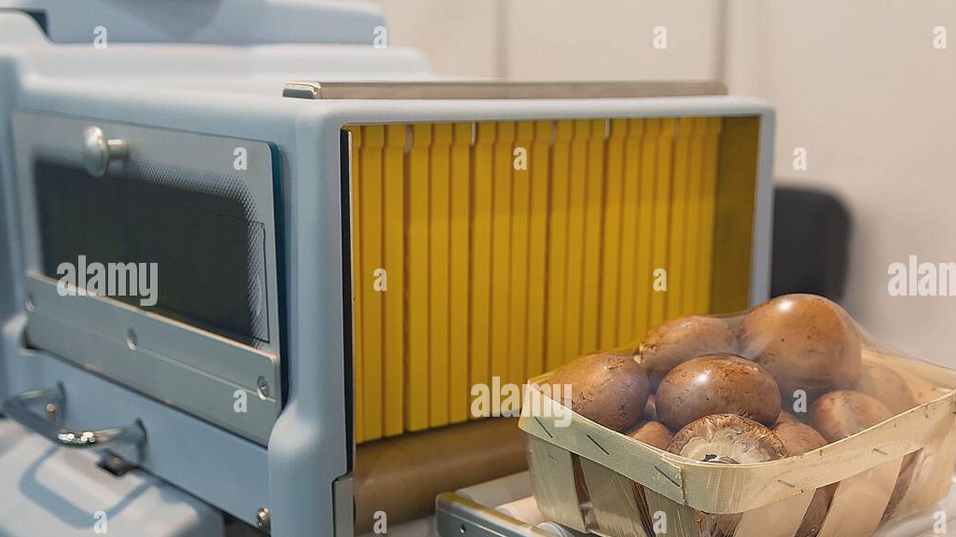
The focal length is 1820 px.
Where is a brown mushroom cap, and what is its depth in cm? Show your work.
Pixel: (716, 391)
Endpoints: (656, 394), (777, 388)
Span in pixels = sqrt((777 - 656)^2 + (394 - 388)^2) = 121 px
Actual span: about 5.2 cm
Distance from the camera = focal length * actual span / span in pixels = 1820 * 5.2 / 121 = 78.2 cm
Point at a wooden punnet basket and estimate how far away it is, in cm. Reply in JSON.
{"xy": [744, 495], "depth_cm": 73.1}
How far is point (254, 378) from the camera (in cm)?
80.9
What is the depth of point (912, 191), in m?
1.067
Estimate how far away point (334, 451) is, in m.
0.790
